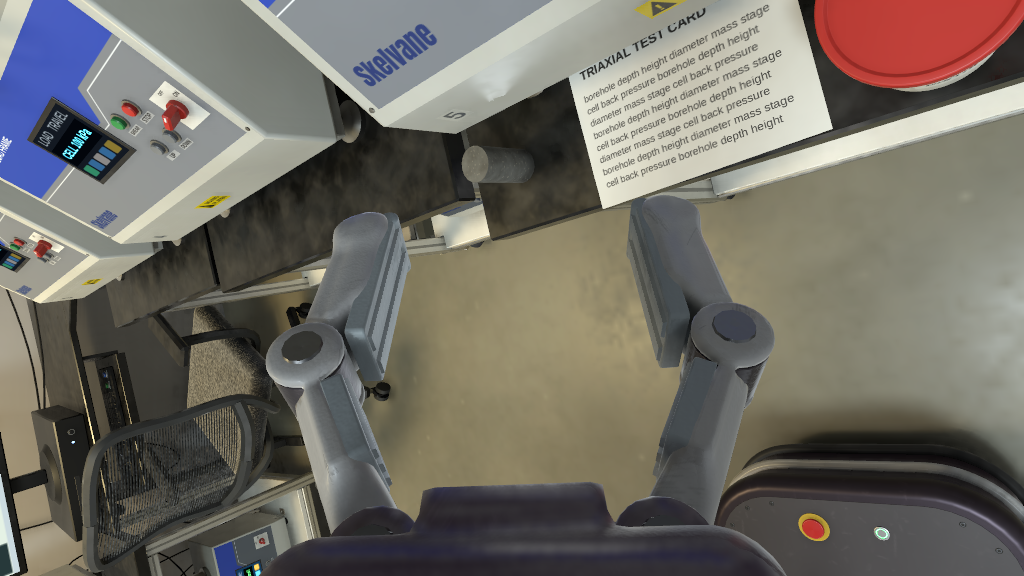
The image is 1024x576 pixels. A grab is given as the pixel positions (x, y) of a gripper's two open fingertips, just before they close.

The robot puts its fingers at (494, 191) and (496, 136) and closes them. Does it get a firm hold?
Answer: Yes

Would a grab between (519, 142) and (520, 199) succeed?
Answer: No

